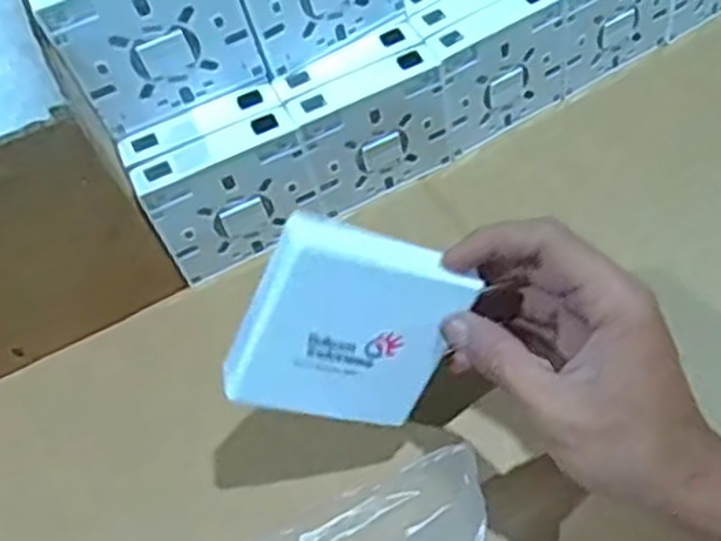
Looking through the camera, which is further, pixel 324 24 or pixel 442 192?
pixel 442 192

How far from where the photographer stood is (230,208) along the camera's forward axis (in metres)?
0.469

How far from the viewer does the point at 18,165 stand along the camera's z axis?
1.254 ft

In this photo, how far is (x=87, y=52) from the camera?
0.411m

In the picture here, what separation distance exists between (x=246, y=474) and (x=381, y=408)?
0.087 metres

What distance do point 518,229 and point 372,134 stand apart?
15.1cm

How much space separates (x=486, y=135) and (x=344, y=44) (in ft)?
0.363

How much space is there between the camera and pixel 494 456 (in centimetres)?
41.8

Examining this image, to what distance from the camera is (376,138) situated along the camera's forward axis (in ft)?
1.575

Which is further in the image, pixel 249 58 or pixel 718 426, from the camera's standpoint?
pixel 249 58

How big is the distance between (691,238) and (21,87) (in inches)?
14.92

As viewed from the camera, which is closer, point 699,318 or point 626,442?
point 626,442

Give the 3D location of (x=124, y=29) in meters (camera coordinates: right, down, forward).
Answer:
(-0.110, -0.114, 0.409)

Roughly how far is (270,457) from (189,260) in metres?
0.122

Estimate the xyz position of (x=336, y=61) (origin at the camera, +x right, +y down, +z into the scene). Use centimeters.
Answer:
(-1.3, -11.6, 46.6)

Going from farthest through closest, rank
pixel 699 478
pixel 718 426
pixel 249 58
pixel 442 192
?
pixel 442 192 > pixel 249 58 > pixel 718 426 > pixel 699 478

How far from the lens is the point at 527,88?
1.686 ft

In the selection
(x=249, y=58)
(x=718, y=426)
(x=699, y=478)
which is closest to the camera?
(x=699, y=478)

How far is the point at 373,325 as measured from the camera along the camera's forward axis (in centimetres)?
36.4

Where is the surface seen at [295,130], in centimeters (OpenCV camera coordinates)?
(-3.4, -7.4, 45.0)

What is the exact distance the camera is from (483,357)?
35.3 centimetres

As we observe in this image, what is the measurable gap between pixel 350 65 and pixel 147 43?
0.349ft

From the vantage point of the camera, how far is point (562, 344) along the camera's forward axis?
0.381 meters
